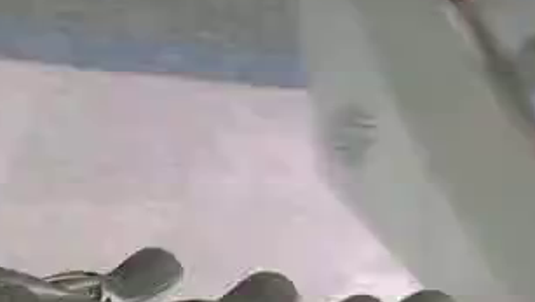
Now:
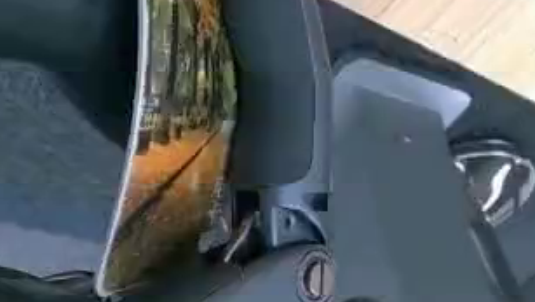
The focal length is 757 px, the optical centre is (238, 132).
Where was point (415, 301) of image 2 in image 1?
[379, 34]
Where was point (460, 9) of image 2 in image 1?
out of view
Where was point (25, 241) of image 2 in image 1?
out of view
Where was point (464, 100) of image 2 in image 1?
out of view
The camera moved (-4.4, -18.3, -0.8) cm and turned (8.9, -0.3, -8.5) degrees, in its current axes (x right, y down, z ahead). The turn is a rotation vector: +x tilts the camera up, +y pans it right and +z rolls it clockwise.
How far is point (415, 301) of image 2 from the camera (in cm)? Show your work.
Same point in image 1: (379, 34)
Lens distortion: small
With the camera's turn undone = (379, 34) rotated by (-8.9, 0.3, 8.5) degrees = (386, 174)
Shift in y = 174 - 301 = -127 px
Pixels from centre = 174 - 132 = 42 px
Depth = (focal length * move down - pixels from centre * move ahead) / shift = (757 * (-18.3) - 42 * (-0.8)) / (-127) = (-13853.1 - (-33.6)) / (-127) = -13819.5 / (-127) = 108.8 cm
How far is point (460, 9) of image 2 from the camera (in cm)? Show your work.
Same point in image 1: out of view, so can't triangulate
Estimated depth: about 22.1 cm
